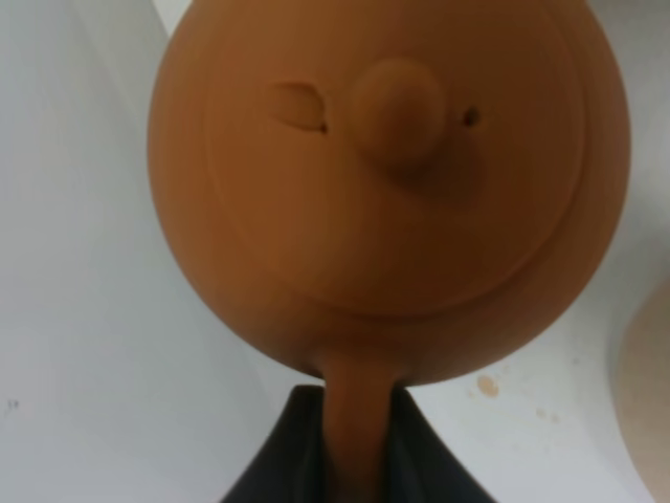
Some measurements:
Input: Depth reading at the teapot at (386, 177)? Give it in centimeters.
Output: About 8.7 cm from the camera.
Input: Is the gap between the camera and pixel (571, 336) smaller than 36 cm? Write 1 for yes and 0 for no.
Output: 1
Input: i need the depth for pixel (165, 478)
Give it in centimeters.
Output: Maybe 31.3 cm.
